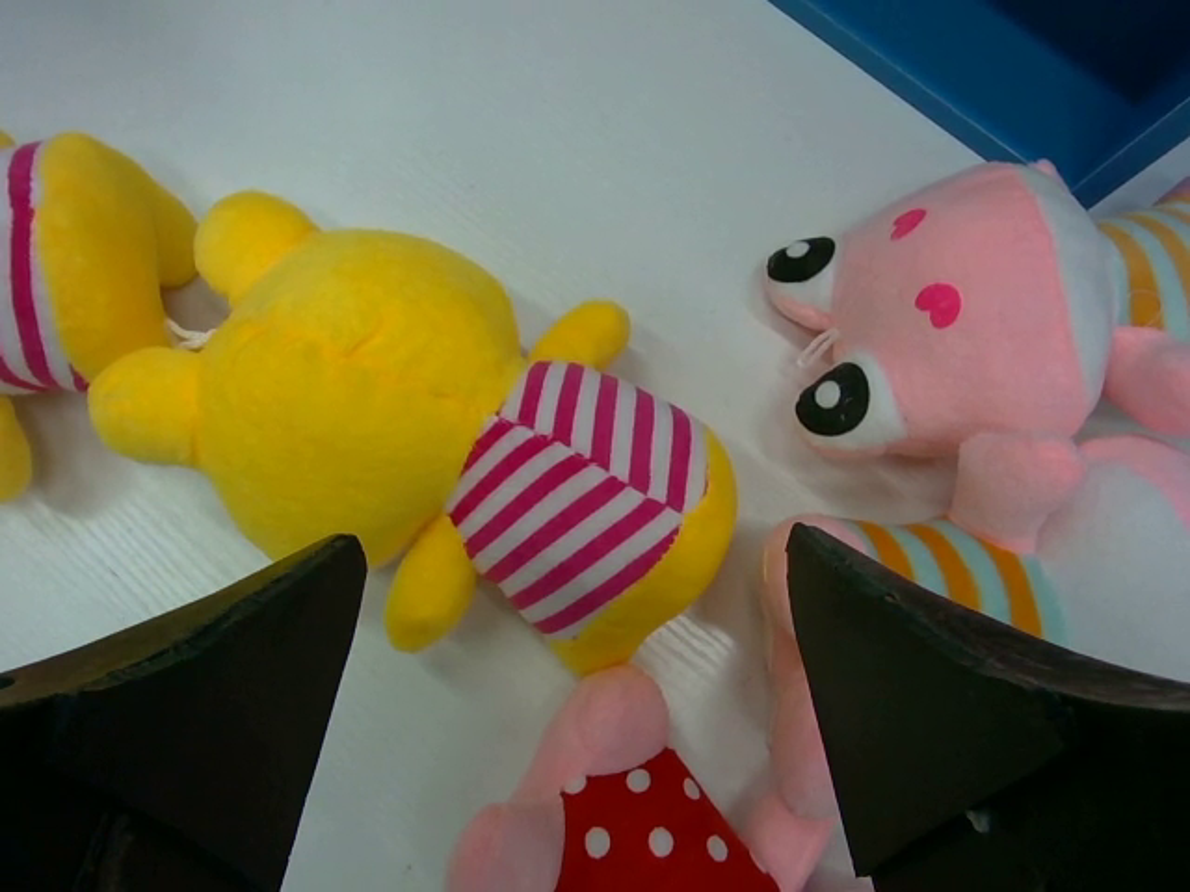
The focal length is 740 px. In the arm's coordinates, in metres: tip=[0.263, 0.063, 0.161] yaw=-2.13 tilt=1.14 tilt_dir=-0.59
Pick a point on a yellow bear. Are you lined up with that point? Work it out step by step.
Yellow bear: pixel (365, 398)
Where the gripper would land, going straight down: (563, 579)
Offset right in the image ≈ -0.059 m
Offset up in the image ≈ 0.051 m
Image right, in the arm's axes = (cos(yaw), sin(yaw)) = (cos(-2.13), sin(-2.13)) = (-0.531, -0.848)
Image up, in the arm's axes = (-sin(yaw), cos(yaw)) = (0.848, -0.531)
Move = offset right × image right + offset up × image up = -0.059 × (-0.531, -0.848) + 0.051 × (0.848, -0.531) = (0.075, 0.023) m
New position = tip + move = (0.263, 0.063) + (0.075, 0.023) = (0.338, 0.086) m
Length of the move = √(0.075² + 0.023²) = 0.078 m
Lined up (within 0.02 m)? 0.078 ≥ 0.02, so no
